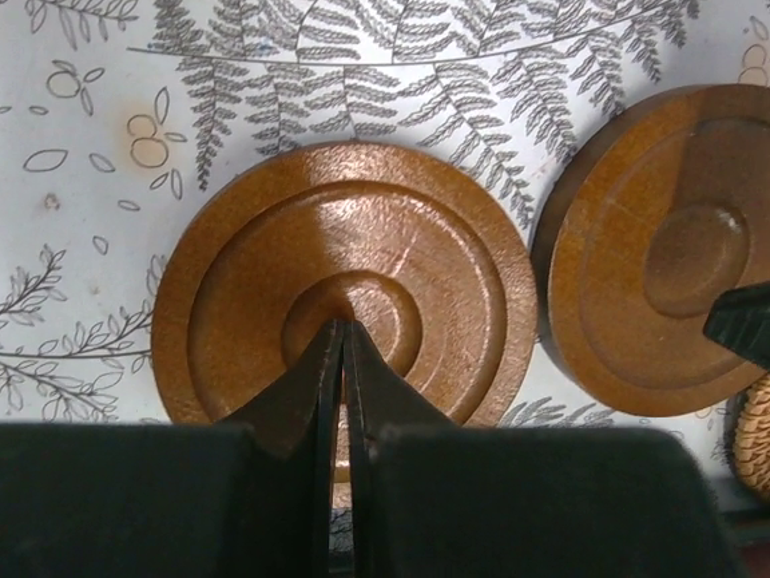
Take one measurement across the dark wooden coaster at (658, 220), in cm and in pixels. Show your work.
Physical size ~ 10.5 cm
Opposite edges: (655, 97), (655, 415)
Apparent size = 415 - 97 = 318 px
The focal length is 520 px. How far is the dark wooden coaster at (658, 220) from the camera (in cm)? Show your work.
Depth = focal length * physical size / apparent size = 520 * 10.5 / 318 = 17.2 cm
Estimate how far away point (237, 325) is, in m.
0.138
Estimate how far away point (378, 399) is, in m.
0.086
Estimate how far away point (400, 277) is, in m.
0.144
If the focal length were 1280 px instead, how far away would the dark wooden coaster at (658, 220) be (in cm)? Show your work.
Depth = focal length * physical size / apparent size = 1280 * 10.5 / 318 = 42.3 cm
